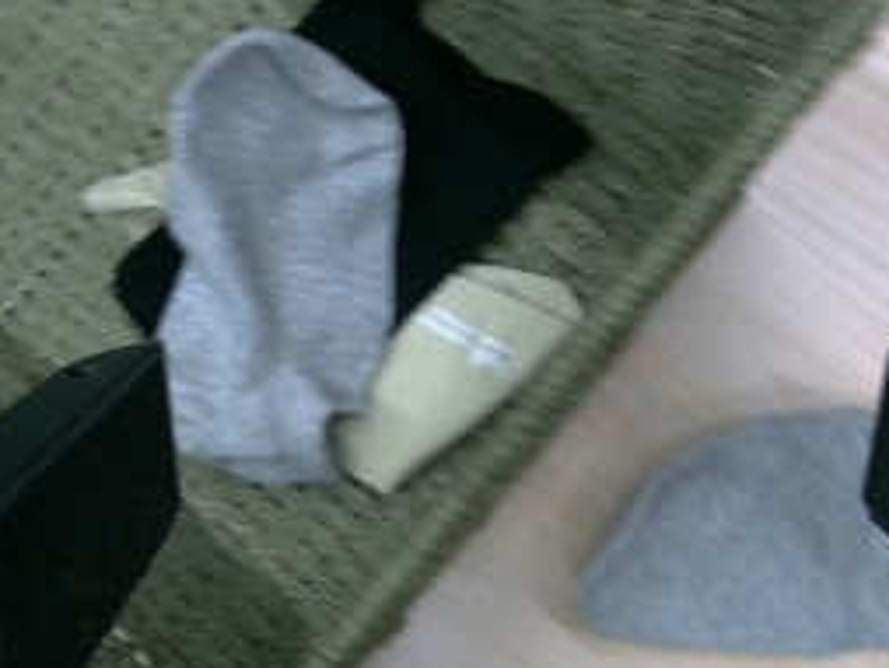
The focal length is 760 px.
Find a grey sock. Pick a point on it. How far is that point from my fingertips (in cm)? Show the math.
Where the fingertips would meet: at (510, 369), depth ≈ 11.2 cm
Grey sock: at (747, 561), depth ≈ 24.7 cm
Forward = object depth - fingertip depth = 24.7 - 11.2 = 13.5 cm
Right of the fingertips ≈ 8.8 cm
Down from the fingertips ≈ 7.1 cm
Straight-line distance = √(forward² + right² + down²) = √(13.5² + 8.8² + 7.1²) = 17.6 cm
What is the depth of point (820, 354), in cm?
25.2
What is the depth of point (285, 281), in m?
0.230
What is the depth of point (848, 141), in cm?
26.0
